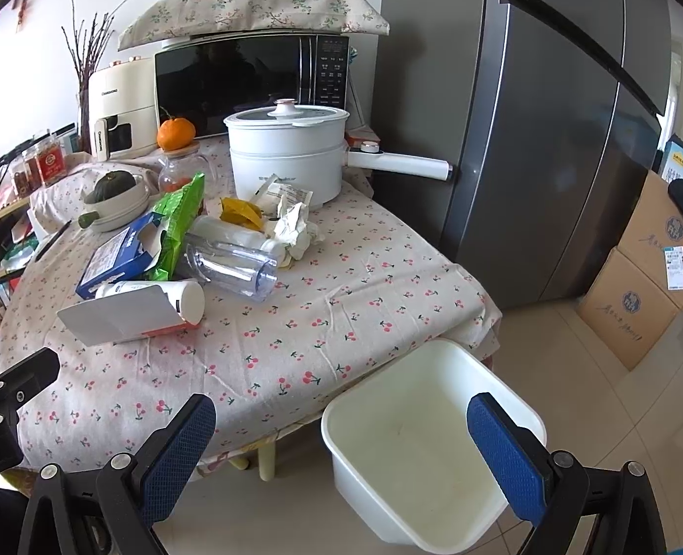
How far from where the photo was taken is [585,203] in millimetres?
600

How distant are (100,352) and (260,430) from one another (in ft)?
0.72

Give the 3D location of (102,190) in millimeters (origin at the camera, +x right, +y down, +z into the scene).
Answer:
(-487, -195, 462)

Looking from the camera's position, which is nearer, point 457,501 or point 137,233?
point 137,233

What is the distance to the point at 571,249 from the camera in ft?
2.31

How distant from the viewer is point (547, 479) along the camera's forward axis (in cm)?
5.0

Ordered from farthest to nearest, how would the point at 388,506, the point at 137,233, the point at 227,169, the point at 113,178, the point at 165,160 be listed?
the point at 227,169, the point at 165,160, the point at 113,178, the point at 137,233, the point at 388,506

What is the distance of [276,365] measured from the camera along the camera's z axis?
28.7 cm

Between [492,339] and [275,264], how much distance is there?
0.34m

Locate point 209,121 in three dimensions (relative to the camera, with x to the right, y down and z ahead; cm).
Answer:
(-30.2, -36.7, 58.8)

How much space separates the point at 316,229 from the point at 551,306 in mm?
877

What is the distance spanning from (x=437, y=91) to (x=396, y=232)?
1.181ft

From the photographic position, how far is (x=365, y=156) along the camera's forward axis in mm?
533

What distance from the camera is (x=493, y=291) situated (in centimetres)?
70.2

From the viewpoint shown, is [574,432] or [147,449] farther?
[574,432]

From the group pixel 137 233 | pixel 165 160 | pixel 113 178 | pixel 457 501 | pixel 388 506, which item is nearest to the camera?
pixel 388 506

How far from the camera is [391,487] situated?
16.10 inches

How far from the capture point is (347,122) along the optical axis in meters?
0.74

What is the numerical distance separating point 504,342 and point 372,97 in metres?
0.87

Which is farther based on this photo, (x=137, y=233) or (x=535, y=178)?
(x=535, y=178)

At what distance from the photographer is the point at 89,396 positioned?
0.22 meters

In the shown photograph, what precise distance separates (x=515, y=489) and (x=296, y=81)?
75.2 centimetres

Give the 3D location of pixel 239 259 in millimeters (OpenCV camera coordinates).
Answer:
(-119, -22, 342)
